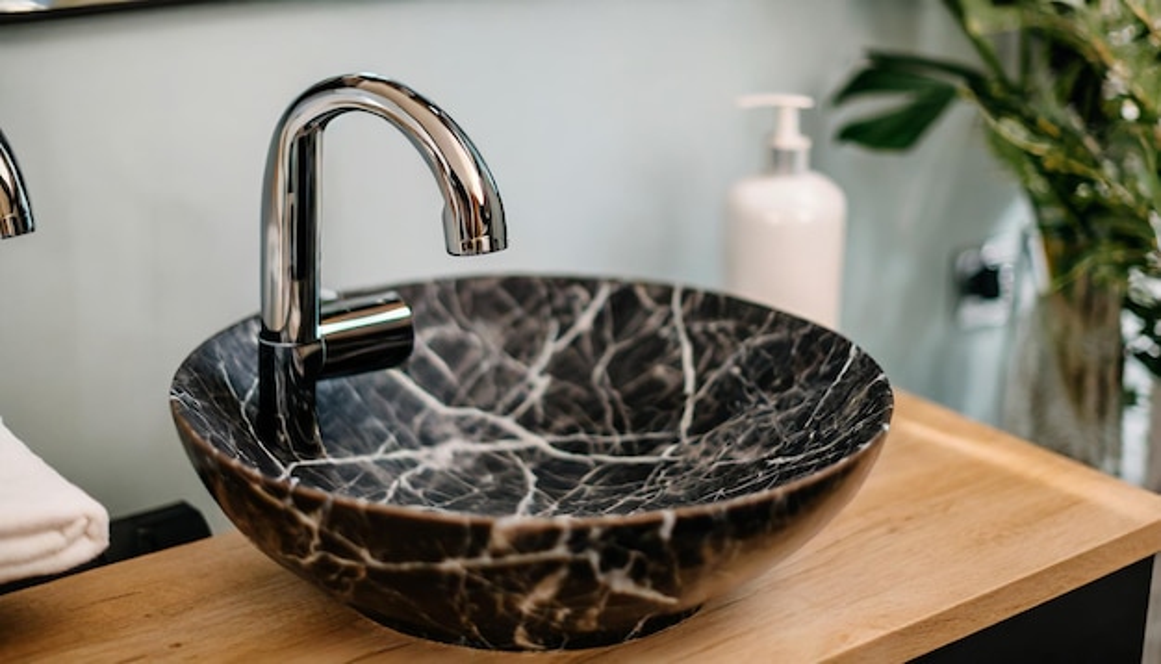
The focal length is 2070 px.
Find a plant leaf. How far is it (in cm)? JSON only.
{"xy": [900, 121], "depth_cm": 145.5}
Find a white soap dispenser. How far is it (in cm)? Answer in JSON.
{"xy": [787, 225], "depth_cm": 133.4}
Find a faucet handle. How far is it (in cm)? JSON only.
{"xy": [364, 332], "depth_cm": 115.0}
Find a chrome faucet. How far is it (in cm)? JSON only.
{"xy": [295, 249], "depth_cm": 111.0}
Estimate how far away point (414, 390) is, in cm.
123.3
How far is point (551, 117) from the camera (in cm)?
137.3
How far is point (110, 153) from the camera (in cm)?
121.7
